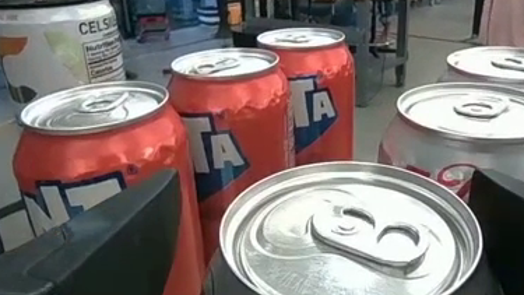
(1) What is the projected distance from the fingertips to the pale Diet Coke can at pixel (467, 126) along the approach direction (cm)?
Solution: ~3.7 cm
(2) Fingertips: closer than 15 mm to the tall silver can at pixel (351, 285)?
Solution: no
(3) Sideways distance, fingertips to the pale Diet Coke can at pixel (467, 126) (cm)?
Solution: right by 4.4 cm
